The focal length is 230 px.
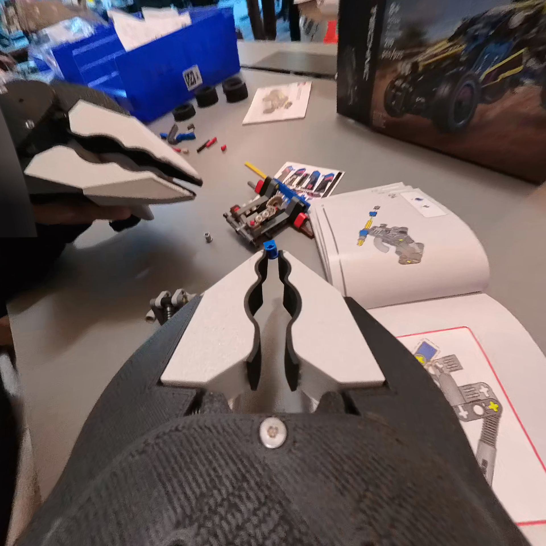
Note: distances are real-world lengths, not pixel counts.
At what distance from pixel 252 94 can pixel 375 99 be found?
278 mm

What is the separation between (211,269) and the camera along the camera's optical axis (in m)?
0.22

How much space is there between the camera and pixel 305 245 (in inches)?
8.56

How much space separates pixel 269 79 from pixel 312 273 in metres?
0.55

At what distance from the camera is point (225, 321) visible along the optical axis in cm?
8.2

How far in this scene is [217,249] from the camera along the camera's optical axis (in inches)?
9.22

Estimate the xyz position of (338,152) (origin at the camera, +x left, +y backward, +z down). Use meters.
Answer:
(-0.084, -0.292, -0.154)

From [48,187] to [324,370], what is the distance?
187 mm

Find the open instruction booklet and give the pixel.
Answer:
(399, 236)

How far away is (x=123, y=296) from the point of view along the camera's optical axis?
22.1 centimetres

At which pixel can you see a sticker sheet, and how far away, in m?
(310, 177), 0.275 m

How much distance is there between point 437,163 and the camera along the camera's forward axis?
0.813ft

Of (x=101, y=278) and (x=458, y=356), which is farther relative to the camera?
(x=101, y=278)

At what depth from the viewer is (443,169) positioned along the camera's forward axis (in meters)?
0.24

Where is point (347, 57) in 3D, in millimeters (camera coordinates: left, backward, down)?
(-92, -280, -263)

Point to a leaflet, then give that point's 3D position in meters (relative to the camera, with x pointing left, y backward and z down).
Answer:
(277, 101), at (-0.009, -0.403, -0.301)

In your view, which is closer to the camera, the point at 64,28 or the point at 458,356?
the point at 458,356

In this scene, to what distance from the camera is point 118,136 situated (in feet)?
0.49

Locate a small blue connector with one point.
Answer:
[270, 245]

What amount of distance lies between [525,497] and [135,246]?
34.1 cm

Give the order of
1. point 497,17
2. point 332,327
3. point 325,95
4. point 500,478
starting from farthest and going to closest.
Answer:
point 325,95
point 497,17
point 500,478
point 332,327

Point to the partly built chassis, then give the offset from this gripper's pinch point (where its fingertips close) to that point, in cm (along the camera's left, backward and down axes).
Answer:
[266,210], offset (0.7, -6.5, -4.5)
